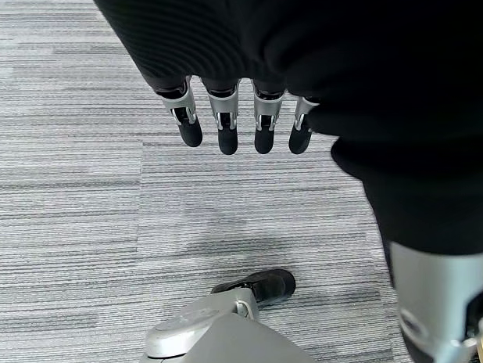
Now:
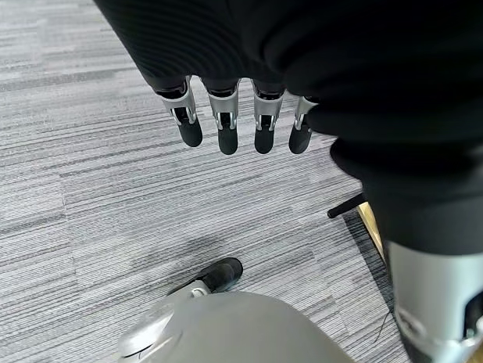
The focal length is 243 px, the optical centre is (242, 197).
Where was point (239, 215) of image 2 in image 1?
[303, 227]
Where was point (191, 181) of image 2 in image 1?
[261, 178]
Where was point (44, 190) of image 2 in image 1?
[127, 155]
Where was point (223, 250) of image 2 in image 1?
[278, 260]
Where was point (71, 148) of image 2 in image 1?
[158, 119]
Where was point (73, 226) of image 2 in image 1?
[144, 195]
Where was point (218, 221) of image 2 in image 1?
[279, 227]
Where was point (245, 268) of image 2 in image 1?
[297, 287]
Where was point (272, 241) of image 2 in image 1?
[334, 266]
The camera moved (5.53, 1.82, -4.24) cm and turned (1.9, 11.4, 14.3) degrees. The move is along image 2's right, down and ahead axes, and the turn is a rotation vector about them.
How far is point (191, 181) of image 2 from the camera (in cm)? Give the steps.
Same point in image 1: (261, 178)
Lens distortion: small
With the camera's turn undone = (261, 178) rotated by (-1.9, -11.4, -14.3) degrees = (209, 188)
Disparity in x = 209 - 191 = 18 px
Pixels from centre = 209 - 242 = -33 px
Depth = (focal length * move right - pixels from centre * move ahead) / disparity = (243 * 5.53 - (-33) * (-4.24)) / 18 = (1343.79 - 139.92) / 18 = 1203.87 / 18 = 66.9 cm
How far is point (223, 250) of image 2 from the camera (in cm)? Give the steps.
Same point in image 1: (278, 260)
Lens distortion: small
With the camera's turn undone = (278, 260) rotated by (-1.9, -11.4, -14.3) degrees = (245, 263)
Disparity in x = 245 - 223 = 22 px
Pixels from centre = 245 - 242 = 3 px
Depth = (focal length * move right - pixels from centre * move ahead) / disparity = (243 * 5.53 - 3 * (-4.24)) / 22 = (1343.79 - (-12.72)) / 22 = 1356.51 / 22 = 61.7 cm
